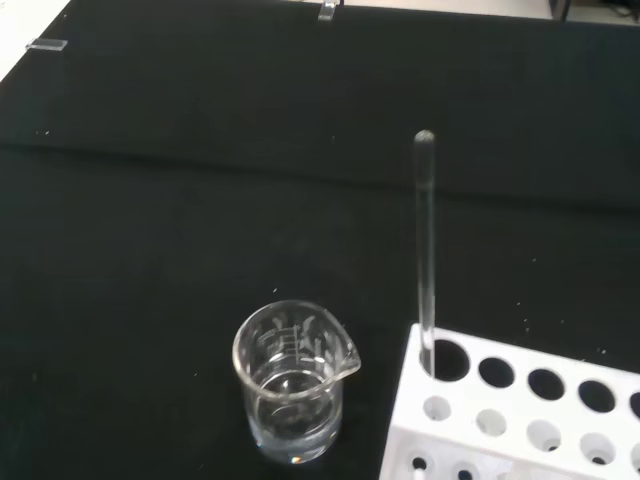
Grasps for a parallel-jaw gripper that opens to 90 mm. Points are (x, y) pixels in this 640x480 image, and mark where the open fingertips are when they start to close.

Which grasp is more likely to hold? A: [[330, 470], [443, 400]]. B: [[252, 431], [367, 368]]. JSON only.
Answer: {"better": "B", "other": "misses"}

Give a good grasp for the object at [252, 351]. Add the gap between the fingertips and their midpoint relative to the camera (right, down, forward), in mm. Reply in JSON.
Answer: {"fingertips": [[224, 377], [368, 365]], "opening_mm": 90, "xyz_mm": [-16, 82, 381]}

